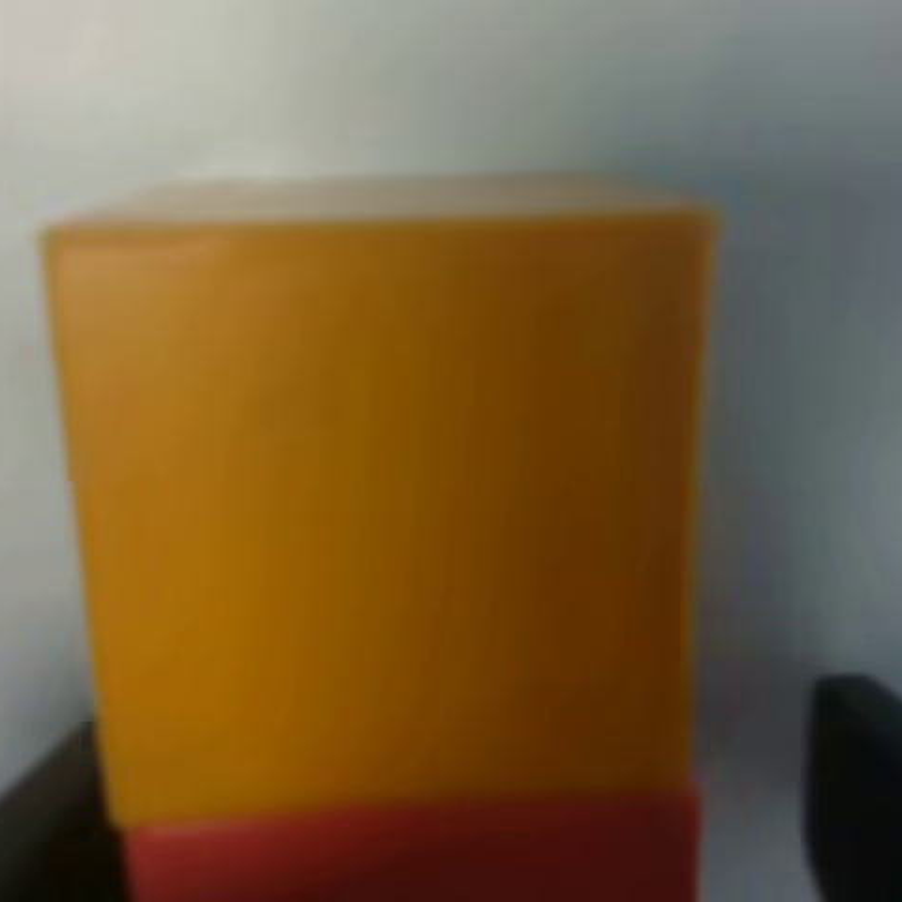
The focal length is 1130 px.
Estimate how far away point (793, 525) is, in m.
0.11
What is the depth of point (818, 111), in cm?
10.3
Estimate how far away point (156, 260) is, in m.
0.07
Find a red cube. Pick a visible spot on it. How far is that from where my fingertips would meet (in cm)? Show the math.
Where the fingertips would meet: at (479, 748), depth ≈ 12.0 cm
Red cube: at (410, 844), depth ≈ 8.1 cm
Ahead = object depth − fingertip depth = 8.1 − 12.0 = -3.9 cm
Right of the fingertips ≈ -0.6 cm
Down from the fingertips ≈ -0.3 cm
Distance = √(ahead² + right² + down²) = √((-3.9)² + (-0.6)² + (-0.3)²) = 4.0 cm
